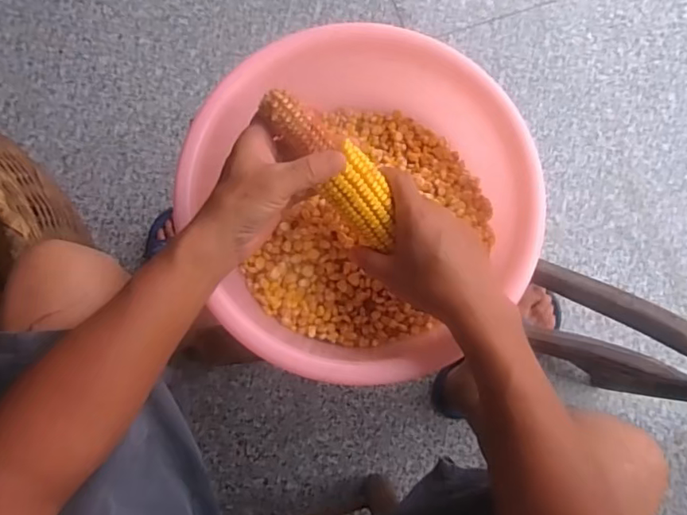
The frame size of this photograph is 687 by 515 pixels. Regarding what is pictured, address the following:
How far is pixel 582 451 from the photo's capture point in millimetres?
396

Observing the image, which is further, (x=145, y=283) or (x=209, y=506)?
(x=209, y=506)

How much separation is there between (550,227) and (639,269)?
16.9 centimetres

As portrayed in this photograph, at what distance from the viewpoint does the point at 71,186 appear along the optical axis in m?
0.931

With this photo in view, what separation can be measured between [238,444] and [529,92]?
791mm

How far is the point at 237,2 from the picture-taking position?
982mm

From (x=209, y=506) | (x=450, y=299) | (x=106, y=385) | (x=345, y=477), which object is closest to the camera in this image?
(x=106, y=385)

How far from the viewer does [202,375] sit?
0.889 metres

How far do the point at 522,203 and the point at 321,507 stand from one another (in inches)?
24.36

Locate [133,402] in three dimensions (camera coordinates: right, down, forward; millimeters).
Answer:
(-155, 107, 401)

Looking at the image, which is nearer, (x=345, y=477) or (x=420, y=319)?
(x=420, y=319)

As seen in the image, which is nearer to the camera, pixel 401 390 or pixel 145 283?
pixel 145 283

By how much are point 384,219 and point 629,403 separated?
2.320ft

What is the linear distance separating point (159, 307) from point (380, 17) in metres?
0.787

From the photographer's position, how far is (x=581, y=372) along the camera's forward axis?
3.017 feet

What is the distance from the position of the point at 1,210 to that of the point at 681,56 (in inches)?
44.30

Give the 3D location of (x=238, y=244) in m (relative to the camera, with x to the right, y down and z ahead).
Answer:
(-0.083, -0.010, 0.433)

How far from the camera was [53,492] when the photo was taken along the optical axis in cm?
34.8

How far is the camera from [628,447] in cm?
43.5

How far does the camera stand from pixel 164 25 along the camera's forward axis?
0.969m

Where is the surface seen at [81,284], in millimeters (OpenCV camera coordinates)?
(-209, 22, 434)

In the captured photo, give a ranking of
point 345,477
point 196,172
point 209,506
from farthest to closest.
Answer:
point 345,477 → point 209,506 → point 196,172

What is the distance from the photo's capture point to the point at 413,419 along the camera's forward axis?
90.8 cm
